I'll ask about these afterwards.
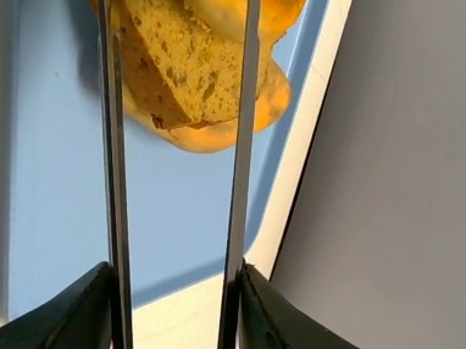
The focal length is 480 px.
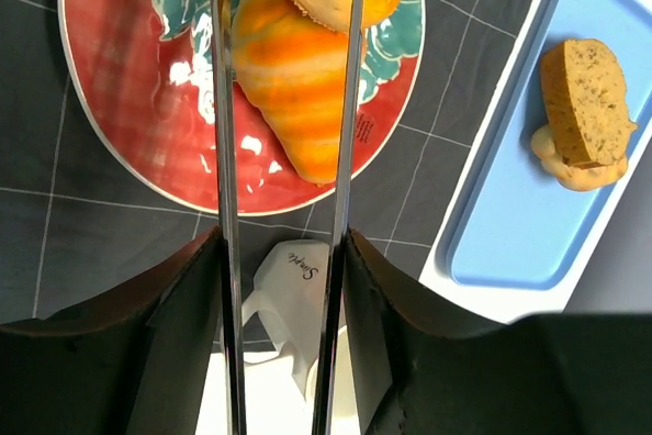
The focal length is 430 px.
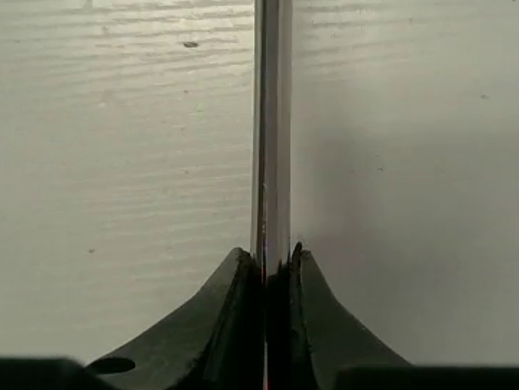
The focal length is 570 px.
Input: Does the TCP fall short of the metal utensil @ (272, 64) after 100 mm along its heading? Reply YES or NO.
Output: NO
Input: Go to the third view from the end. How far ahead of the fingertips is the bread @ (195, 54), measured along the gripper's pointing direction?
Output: 101 mm
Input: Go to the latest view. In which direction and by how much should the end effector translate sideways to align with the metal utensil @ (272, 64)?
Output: left: 2 mm
